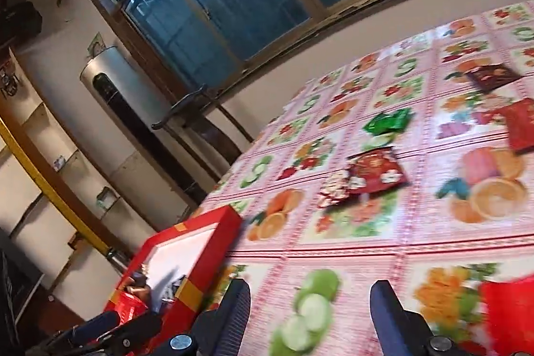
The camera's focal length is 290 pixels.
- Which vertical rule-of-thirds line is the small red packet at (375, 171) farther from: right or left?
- left
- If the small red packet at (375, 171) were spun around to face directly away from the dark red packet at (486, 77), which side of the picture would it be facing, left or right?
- left
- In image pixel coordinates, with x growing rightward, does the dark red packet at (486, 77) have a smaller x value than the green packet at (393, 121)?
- no
